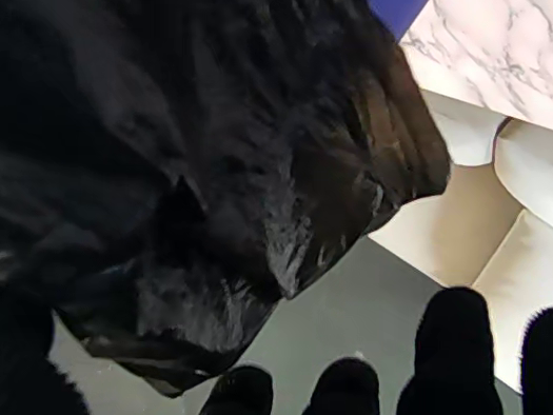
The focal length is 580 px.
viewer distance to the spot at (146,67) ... 8.2 cm.
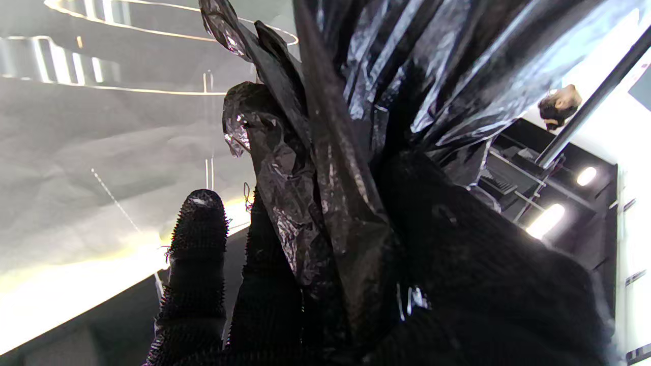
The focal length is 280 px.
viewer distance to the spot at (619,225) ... 346.2 cm.
